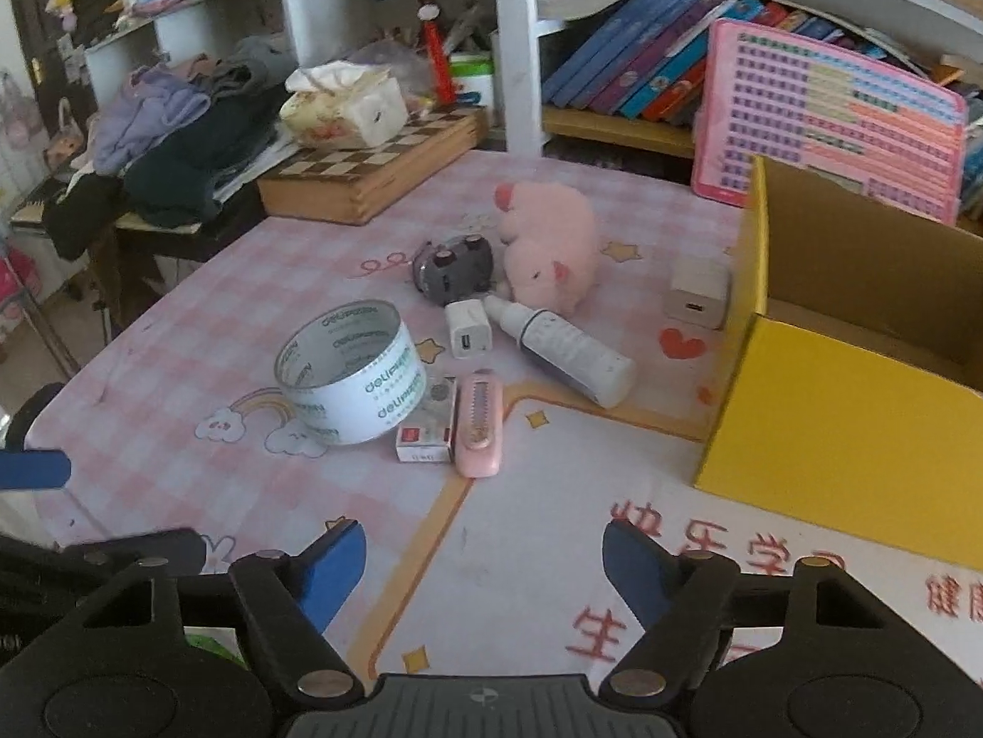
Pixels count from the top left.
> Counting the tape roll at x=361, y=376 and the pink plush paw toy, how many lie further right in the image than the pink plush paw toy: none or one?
none
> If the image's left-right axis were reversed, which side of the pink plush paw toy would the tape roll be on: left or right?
right
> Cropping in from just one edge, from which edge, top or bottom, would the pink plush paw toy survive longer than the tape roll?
bottom
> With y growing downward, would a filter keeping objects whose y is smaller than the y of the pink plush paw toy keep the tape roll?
no
